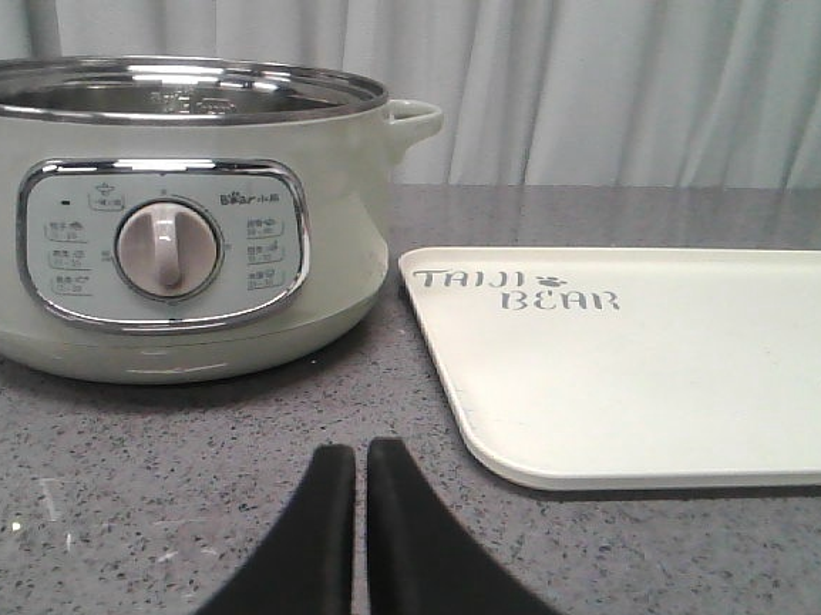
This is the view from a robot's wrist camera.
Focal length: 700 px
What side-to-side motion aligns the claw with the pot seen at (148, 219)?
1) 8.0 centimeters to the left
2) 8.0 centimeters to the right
1)
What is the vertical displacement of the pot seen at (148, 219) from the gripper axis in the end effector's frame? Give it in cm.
0.2 centimeters up.
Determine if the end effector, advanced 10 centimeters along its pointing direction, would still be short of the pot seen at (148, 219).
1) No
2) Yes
2)
